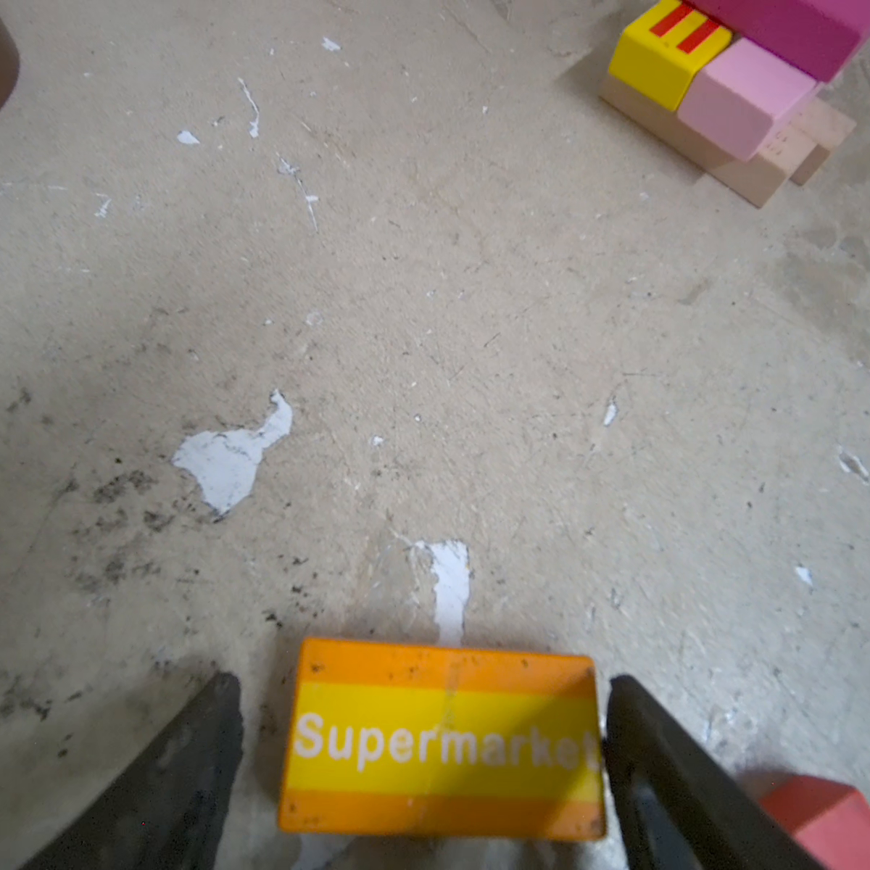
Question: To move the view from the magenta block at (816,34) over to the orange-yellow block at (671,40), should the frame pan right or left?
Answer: left

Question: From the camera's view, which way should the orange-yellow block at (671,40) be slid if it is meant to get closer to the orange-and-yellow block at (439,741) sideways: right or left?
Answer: left

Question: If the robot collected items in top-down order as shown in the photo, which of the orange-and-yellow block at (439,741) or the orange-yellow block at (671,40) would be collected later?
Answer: the orange-and-yellow block

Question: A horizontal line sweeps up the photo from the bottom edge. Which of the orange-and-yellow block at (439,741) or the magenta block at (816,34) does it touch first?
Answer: the orange-and-yellow block

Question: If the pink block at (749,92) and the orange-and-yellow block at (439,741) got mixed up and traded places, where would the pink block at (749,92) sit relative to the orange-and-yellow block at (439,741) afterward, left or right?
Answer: left

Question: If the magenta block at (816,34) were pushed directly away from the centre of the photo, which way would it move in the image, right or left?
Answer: right

